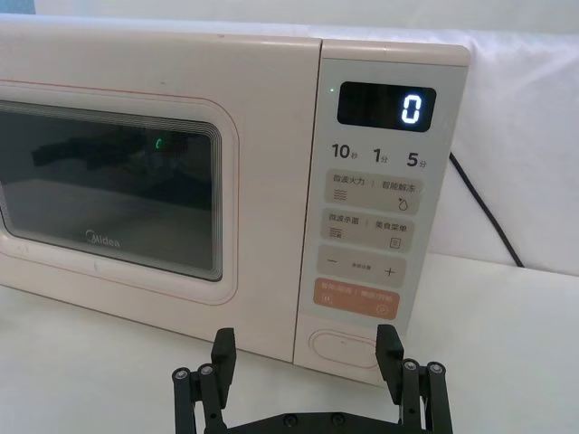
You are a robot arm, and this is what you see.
From the button located at <346, 344> to point <174, 246> it is 155 mm.
The keypad panel located at <377, 193> lies at a distance from the orange key located at <355, 298> of about 78 mm.
The button located at <346, 344> is at a depth of 268 mm.
In the depth comparison of the orange key located at <355, 298> and point <484, 247>, the closer one is the orange key located at <355, 298>.
